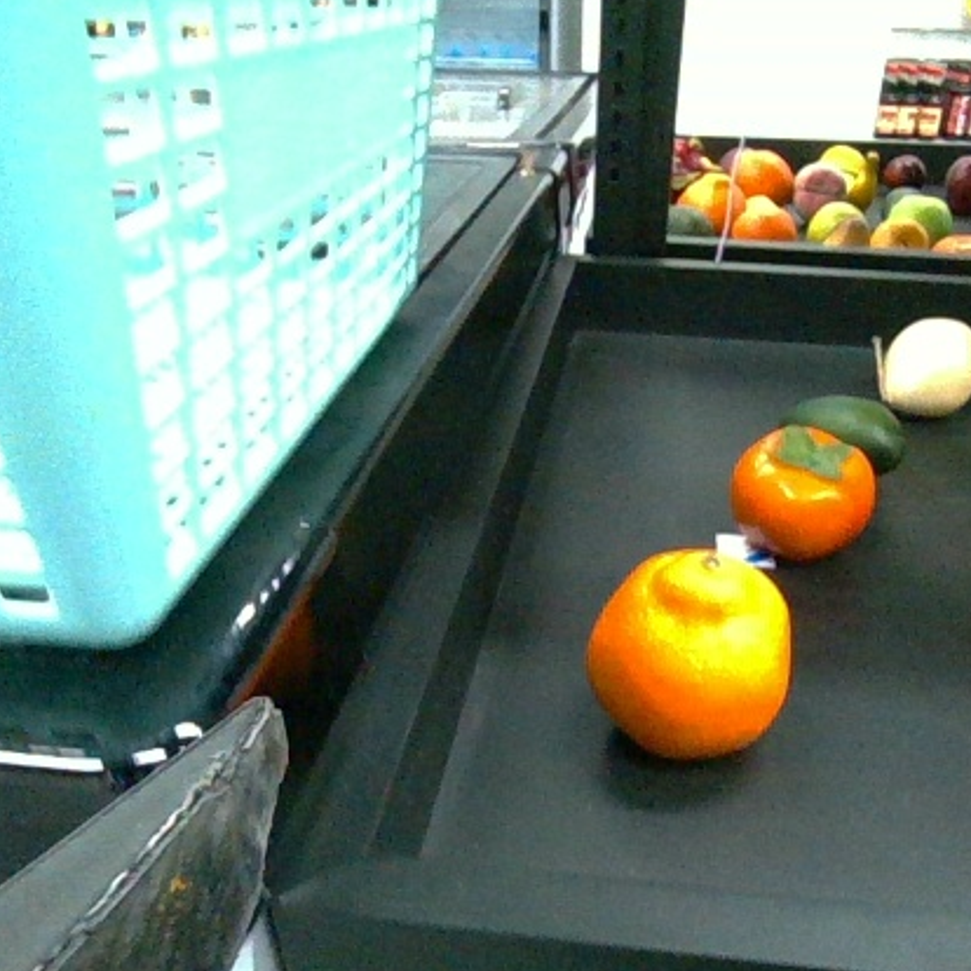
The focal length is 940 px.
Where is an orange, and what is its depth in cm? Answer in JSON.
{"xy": [690, 650], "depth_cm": 41.8}
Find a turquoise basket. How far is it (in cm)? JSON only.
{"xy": [106, 277], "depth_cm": 19.1}
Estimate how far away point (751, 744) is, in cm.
45.9
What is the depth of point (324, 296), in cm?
34.2
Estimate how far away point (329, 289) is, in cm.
34.4
